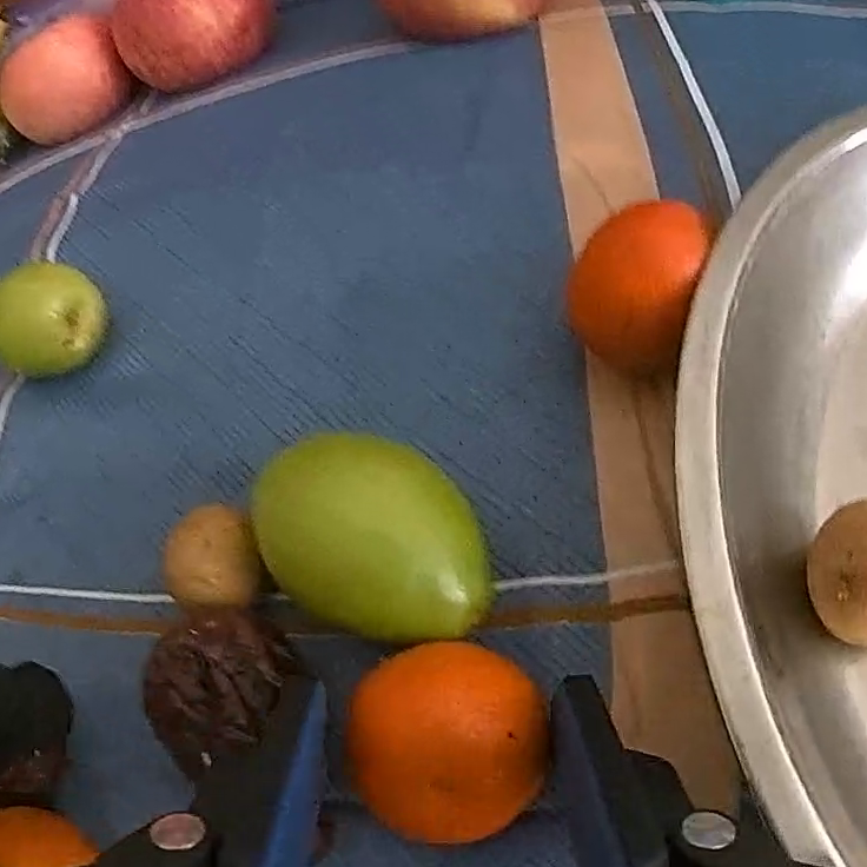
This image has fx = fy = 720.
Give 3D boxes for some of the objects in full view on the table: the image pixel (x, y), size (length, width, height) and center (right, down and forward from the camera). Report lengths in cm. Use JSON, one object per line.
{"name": "green mango", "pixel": [365, 534], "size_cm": [4.3, 3.5, 3.0], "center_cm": [-1.0, 2.3, 13.6]}

